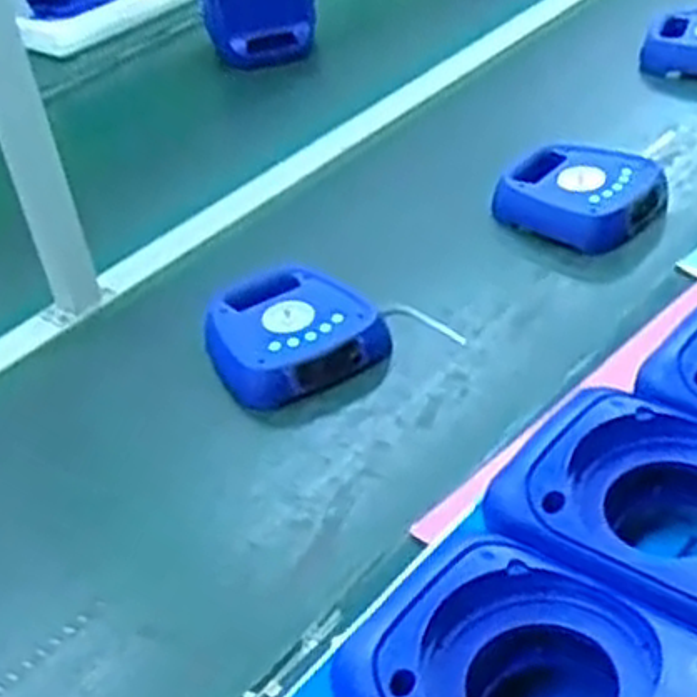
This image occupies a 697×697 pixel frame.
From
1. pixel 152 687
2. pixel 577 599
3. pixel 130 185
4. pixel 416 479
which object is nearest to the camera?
pixel 577 599

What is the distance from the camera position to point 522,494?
0.78 metres

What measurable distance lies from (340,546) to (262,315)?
284 millimetres

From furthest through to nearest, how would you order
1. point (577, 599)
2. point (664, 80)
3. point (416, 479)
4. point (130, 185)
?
point (130, 185) > point (664, 80) > point (416, 479) > point (577, 599)

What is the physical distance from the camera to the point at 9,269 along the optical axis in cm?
139.5

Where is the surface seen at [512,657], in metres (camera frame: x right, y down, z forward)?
(0.110, 0.206, 0.736)

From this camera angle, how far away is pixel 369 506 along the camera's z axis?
93.5 centimetres

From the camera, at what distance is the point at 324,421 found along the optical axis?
102.0 cm

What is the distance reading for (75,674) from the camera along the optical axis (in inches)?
32.90

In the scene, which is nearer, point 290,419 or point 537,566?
point 537,566

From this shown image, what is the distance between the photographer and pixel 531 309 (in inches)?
44.08

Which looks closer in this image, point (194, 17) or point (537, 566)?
point (537, 566)

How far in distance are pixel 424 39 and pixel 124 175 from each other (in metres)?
0.57

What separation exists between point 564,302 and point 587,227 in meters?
0.10

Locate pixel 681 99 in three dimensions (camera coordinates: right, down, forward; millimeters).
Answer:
(409, -305, 1385)

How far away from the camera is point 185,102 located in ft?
5.56

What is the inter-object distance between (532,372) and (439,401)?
9.1 cm

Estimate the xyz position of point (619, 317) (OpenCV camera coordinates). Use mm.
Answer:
(259, -29, 1067)

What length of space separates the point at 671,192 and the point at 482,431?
0.41 metres

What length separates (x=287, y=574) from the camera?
88.3 centimetres

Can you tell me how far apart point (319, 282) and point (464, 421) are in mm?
224

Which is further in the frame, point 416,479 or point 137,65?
point 137,65

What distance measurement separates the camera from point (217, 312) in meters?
1.11
